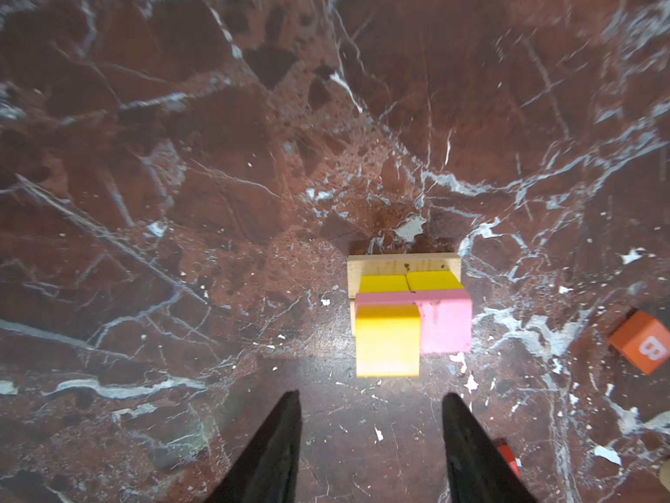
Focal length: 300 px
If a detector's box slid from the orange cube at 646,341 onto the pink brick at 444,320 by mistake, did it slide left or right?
left
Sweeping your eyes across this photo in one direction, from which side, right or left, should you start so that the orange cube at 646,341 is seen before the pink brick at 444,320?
right
